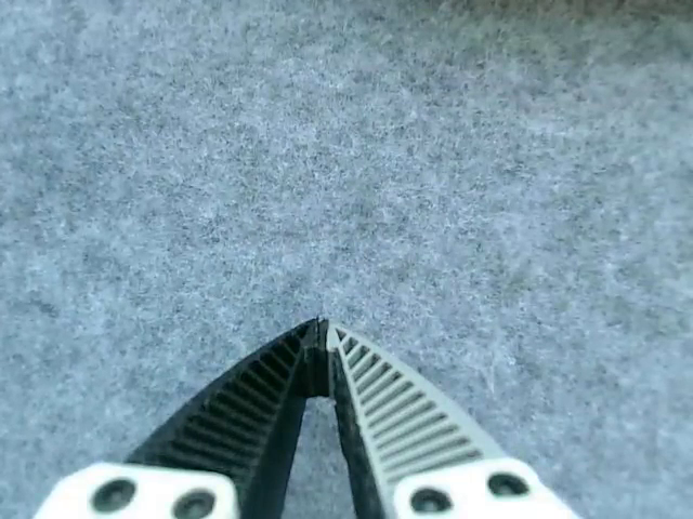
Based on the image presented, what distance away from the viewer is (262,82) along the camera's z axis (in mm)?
130

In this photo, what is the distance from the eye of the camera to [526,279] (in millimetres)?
127

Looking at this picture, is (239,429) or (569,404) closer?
(239,429)

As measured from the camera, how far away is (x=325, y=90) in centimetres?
12.9

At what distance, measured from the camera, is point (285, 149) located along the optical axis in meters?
0.13

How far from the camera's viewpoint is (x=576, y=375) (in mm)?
125

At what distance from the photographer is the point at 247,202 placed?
129 mm

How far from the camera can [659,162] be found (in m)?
0.13

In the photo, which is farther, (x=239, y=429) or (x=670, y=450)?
(x=670, y=450)

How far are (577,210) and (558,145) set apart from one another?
0.02m

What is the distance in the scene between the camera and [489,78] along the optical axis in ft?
0.42

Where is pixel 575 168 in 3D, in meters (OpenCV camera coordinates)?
(0.061, -0.022, 0.127)

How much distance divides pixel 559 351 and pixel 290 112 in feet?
0.30

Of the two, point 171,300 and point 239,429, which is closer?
point 239,429

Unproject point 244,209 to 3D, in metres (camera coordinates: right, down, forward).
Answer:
(-0.025, -0.012, 0.129)

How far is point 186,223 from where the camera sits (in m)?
0.13

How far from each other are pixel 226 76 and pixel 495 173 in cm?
7.5

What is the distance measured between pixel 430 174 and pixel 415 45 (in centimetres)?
3.4

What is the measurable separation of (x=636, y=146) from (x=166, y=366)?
0.440 ft

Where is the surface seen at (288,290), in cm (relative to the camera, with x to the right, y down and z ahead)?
(-1.3, 0.9, 12.8)

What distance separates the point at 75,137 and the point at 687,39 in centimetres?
16.2
